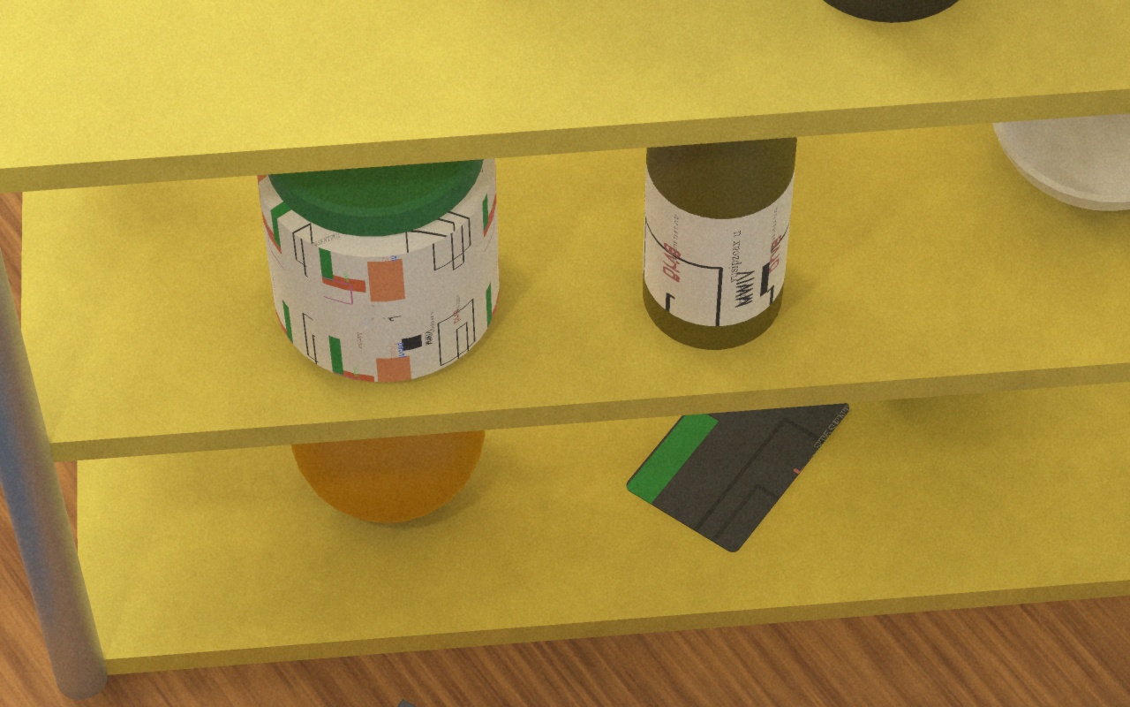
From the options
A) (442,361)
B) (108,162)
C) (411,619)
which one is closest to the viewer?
(108,162)

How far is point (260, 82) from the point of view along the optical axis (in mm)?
1006

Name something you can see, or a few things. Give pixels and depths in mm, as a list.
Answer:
- card (732, 467): 1293 mm

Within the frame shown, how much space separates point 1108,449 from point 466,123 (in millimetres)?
407

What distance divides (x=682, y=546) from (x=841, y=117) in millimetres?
312

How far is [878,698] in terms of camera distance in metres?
1.25

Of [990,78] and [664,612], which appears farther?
[664,612]

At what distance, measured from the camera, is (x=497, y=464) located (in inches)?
50.99

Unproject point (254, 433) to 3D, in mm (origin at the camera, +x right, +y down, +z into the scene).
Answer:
(-109, 28, 1123)

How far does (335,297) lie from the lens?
1.08m

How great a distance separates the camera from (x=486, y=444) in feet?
4.27

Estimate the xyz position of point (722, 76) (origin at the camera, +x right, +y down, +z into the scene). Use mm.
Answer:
(49, -87, 1007)

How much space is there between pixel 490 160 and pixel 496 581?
0.787ft

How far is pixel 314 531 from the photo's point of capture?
50.31 inches

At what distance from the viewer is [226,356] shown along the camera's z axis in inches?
44.74

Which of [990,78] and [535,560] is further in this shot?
[535,560]

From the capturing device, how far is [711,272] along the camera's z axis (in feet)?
3.60

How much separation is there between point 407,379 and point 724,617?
0.20 metres
